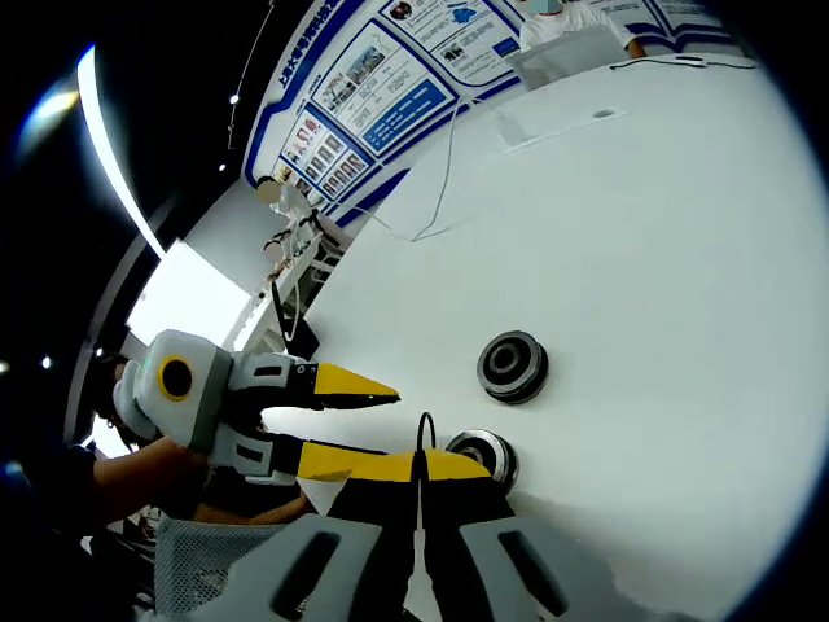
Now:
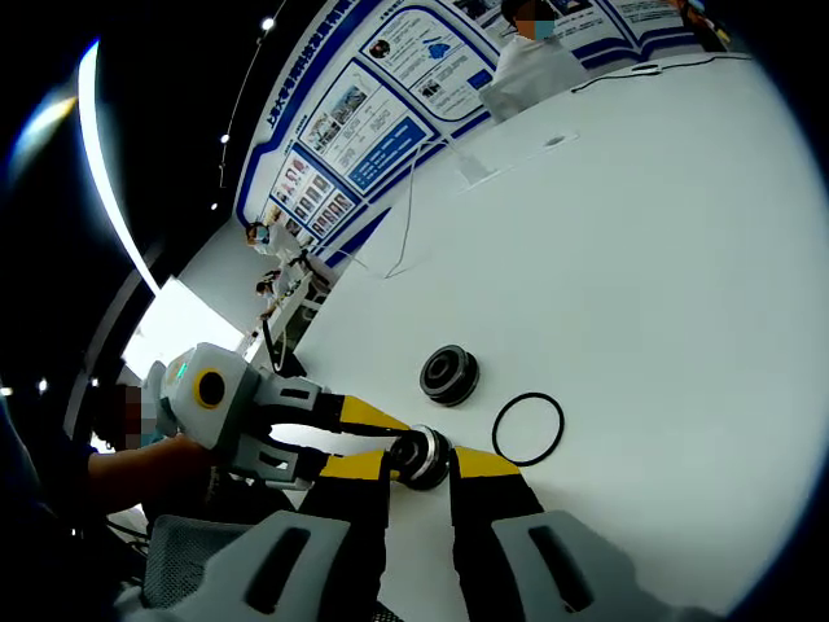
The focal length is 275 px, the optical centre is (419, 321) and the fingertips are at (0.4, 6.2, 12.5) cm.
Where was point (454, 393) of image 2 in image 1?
[523, 391]
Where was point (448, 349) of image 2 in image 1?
[515, 336]
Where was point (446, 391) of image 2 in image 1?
[516, 390]
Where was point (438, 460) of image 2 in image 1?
[506, 476]
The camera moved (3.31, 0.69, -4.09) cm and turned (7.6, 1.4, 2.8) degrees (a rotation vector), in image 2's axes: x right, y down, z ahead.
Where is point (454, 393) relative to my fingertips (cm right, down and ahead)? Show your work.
In image 1: (523, 391)
Lens distortion: too large to triangulate
Depth ~ 17.5 cm
Right of the camera = (x - centre x) * depth / focal length = (454 - 419) * 17.5 / 275 = 2.2 cm
Down from the camera = (y - centre y) * depth / focal length = (393 - 321) * 17.5 / 275 = 4.6 cm
From the fingertips = (right, down, depth) - fingertips = (2.2, 4.6, 17.5) - (0.4, 6.2, 12.5) = (1.8, -1.6, 5.0) cm
Between the fingers? no
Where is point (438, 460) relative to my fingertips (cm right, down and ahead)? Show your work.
In image 1: (506, 476)
Lens distortion: too large to triangulate
Depth ~ 14.5 cm
Right of the camera ~ 1.1 cm
Down from the camera ~ 8.1 cm
From the fingertips = (right, down, depth) - fingertips = (1.1, 8.1, 14.5) - (0.4, 6.2, 12.5) = (0.7, 1.9, 2.0) cm
Between the fingers? no
